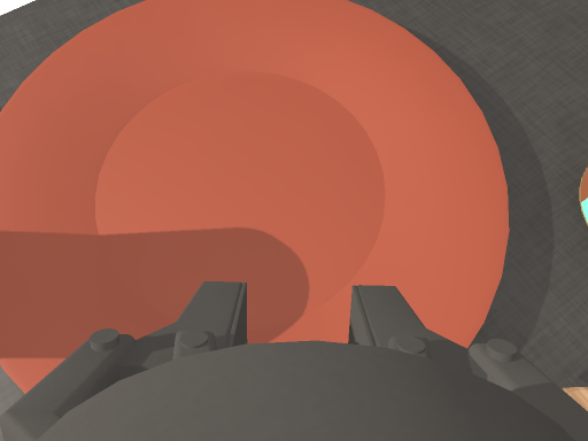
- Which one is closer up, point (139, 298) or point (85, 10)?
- Point (139, 298)
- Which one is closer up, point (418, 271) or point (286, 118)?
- Point (418, 271)
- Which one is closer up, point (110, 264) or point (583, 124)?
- Point (110, 264)
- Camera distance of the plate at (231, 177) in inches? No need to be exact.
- 9 inches
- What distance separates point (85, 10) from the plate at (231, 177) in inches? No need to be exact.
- 6 inches
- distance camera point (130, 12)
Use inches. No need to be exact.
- 10 inches
